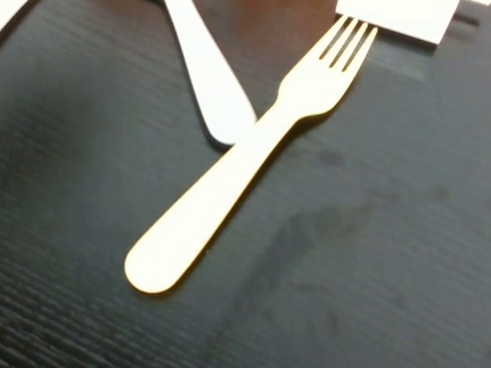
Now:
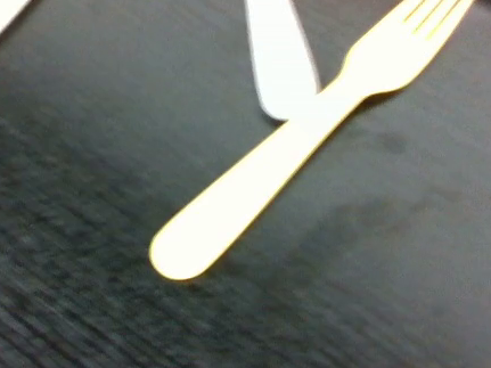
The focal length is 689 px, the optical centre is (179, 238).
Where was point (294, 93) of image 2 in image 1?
[236, 122]
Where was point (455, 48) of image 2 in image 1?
[368, 77]
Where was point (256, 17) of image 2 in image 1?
[192, 63]
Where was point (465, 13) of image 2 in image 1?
[370, 47]
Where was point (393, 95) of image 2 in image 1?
[323, 119]
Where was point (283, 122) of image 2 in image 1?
[230, 146]
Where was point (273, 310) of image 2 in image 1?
[248, 312]
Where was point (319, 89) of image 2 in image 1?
[256, 119]
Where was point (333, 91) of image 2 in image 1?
[270, 117]
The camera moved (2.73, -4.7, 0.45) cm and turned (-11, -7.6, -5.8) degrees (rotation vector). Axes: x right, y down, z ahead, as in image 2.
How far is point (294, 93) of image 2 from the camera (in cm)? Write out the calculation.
In image 1: (236, 122)
Lens distortion: small
With the camera's turn undone = (236, 122) rotated by (11, 7.6, 5.8) degrees = (355, -13)
Parallax in y = -13 - 93 = -106 px
Pixels from centre = -13 - 238 = -251 px
Depth = (focal length * move down - pixels from centre * move ahead) / parallax = (689 * (-4.7) - (-251) * 0.45) / (-106) = (-3238.3 - (-112.95)) / (-106) = -3125.35 / (-106) = 29.5 cm
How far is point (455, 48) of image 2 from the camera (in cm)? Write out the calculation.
In image 1: (368, 77)
Lens distortion: small
With the camera's turn undone = (368, 77) rotated by (11, 7.6, 5.8) degrees = (512, -55)
Parallax in y = -55 - 48 = -103 px
Pixels from centre = -55 - 238 = -293 px
Depth = (focal length * move down - pixels from centre * move ahead) / parallax = (689 * (-4.7) - (-293) * 0.45) / (-103) = (-3238.3 - (-131.85)) / (-103) = -3106.45 / (-103) = 30.2 cm
